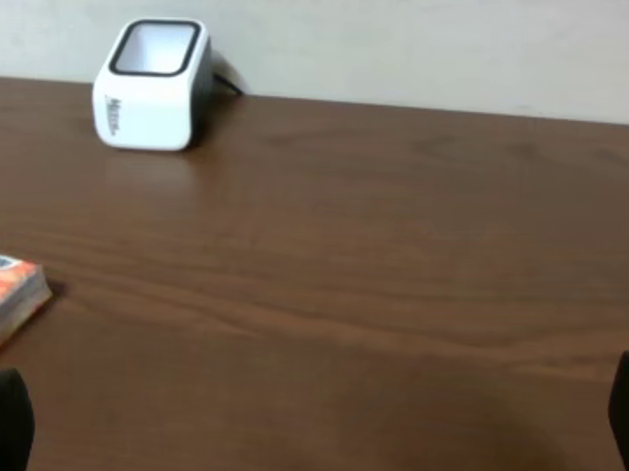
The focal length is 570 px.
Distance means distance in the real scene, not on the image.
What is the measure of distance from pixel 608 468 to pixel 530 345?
75 mm

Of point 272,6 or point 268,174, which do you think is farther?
point 272,6

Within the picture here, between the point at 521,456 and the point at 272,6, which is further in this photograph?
the point at 272,6

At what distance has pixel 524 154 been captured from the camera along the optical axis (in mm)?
506

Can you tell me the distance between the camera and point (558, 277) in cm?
36.9

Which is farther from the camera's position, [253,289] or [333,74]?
[333,74]

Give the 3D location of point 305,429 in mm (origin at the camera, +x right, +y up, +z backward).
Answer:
(-4, -93, -276)

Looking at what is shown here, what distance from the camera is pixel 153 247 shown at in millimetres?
390

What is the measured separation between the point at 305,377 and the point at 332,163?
23.1 centimetres

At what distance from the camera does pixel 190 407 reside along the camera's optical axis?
11.23 inches

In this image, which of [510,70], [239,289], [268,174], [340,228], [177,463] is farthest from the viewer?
[510,70]

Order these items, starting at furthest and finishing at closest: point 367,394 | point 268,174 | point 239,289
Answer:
1. point 268,174
2. point 239,289
3. point 367,394

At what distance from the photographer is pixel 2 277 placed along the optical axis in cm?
31.8

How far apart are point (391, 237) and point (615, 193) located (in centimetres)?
19.8

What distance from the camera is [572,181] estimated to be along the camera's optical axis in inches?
18.50

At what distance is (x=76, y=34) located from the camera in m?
0.602

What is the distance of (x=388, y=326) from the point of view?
33.2 centimetres

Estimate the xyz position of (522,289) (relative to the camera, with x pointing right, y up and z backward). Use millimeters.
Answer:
(131, -34, -359)

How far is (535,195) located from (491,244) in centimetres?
8.3

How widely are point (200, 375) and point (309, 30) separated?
0.382m

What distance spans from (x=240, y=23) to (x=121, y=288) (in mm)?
327

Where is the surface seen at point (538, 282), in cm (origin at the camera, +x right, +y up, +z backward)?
(14.3, -3.0, -36.4)

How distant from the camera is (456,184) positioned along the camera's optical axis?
1.516 feet
